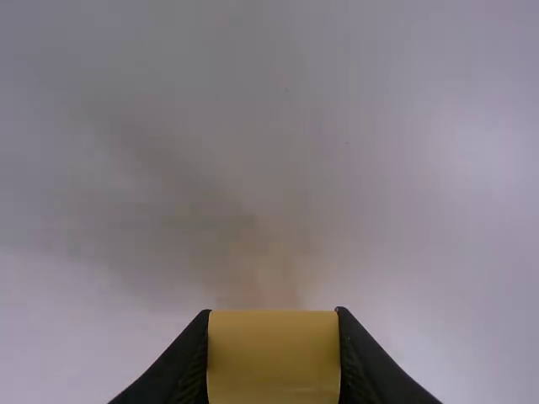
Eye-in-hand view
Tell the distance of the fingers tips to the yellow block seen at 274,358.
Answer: 0.015 m.
